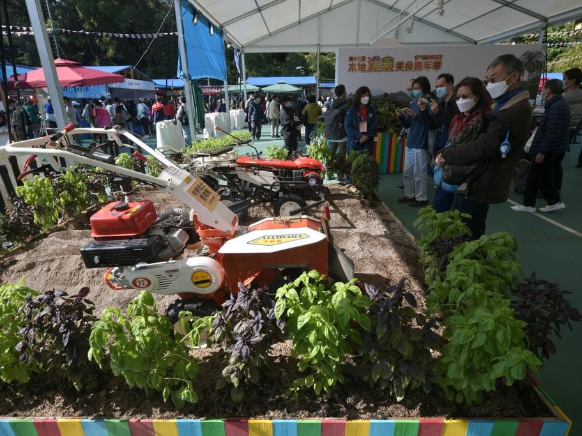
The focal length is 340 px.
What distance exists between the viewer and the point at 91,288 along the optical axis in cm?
333

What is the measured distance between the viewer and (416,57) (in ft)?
28.1

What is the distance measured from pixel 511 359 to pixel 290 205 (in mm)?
3722

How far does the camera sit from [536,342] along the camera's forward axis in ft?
5.87

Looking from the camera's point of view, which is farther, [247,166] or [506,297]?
[247,166]

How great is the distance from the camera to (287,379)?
2.07 meters

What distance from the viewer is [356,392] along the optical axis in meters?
1.99

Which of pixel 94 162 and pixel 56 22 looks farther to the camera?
pixel 56 22

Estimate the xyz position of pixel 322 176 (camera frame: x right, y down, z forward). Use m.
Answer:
(0.54, -0.71, 5.85)

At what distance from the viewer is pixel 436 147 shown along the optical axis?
5.10 metres

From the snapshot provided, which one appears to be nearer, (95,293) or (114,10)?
(95,293)

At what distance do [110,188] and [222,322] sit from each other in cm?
529

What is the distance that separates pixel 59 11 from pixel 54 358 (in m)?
42.8

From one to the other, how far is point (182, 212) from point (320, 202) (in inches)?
80.7

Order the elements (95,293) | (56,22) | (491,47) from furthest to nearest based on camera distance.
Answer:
1. (56,22)
2. (491,47)
3. (95,293)

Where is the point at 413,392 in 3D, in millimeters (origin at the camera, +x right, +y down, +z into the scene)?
(702, 1005, 1981)

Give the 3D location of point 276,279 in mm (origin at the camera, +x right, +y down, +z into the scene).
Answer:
(-103, 434, 2396)

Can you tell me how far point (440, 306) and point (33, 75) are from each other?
14719 mm

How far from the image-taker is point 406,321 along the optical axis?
192 centimetres

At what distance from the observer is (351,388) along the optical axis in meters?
2.02

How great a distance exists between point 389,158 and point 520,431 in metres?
6.92

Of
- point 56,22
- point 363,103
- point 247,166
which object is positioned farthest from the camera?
point 56,22

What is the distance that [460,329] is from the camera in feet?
5.63
